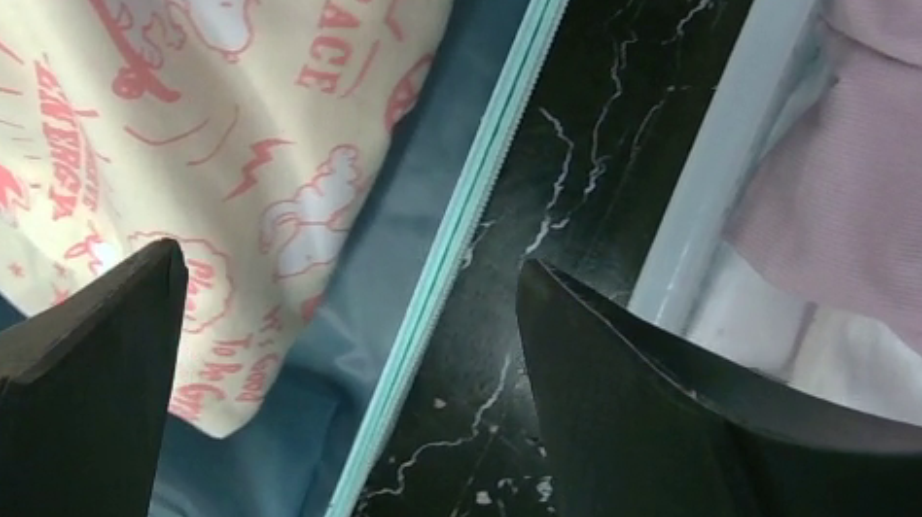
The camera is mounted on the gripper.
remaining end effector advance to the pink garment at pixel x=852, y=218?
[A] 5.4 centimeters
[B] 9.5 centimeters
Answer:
A
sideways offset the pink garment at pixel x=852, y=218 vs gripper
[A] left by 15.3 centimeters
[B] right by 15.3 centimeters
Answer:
B
